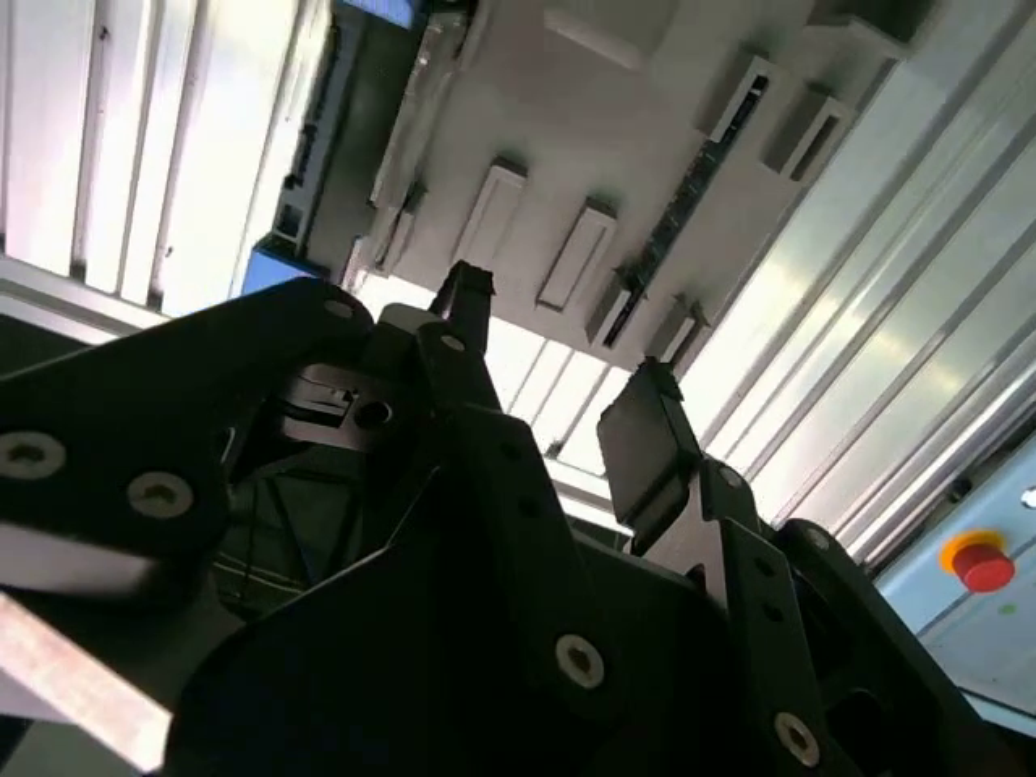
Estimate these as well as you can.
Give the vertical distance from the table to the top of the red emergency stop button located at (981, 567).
Measured up from the table, the highest point of the red emergency stop button located at (981, 567) is at 0.053 metres.
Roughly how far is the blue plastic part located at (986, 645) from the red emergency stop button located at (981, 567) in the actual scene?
distance from the blue plastic part located at (986, 645) to the red emergency stop button located at (981, 567) is roughly 0.111 metres
